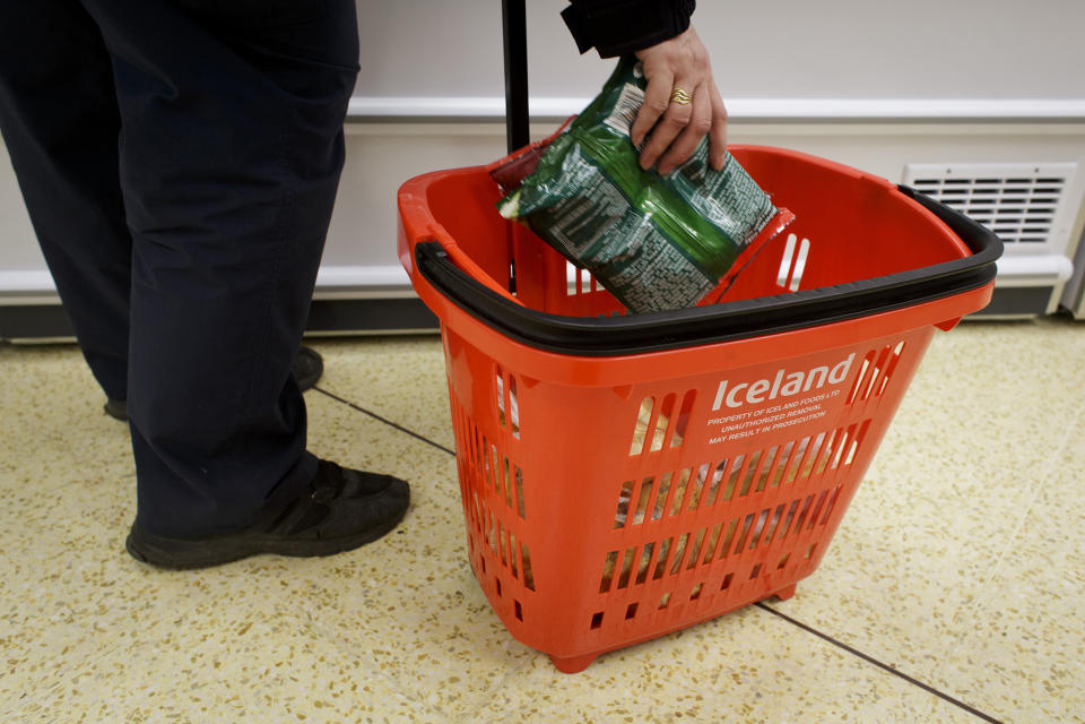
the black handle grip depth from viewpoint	0.627 metres
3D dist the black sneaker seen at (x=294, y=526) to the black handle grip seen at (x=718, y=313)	0.537 metres
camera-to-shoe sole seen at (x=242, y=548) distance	0.941 metres
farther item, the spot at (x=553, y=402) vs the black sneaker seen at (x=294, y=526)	the black sneaker seen at (x=294, y=526)
